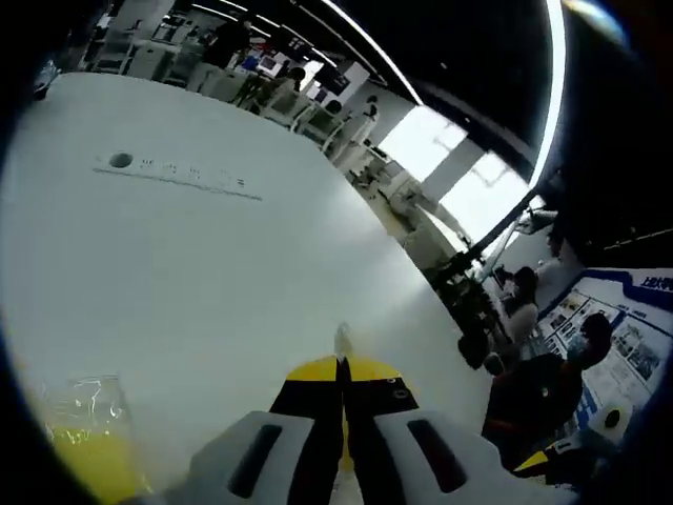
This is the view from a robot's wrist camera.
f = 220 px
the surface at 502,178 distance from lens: 360 cm
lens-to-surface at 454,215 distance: 422 cm
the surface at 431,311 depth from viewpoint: 48 cm
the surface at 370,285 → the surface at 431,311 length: 21 cm
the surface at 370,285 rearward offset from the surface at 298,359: 19 cm
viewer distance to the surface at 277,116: 202 cm
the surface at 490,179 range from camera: 375 cm
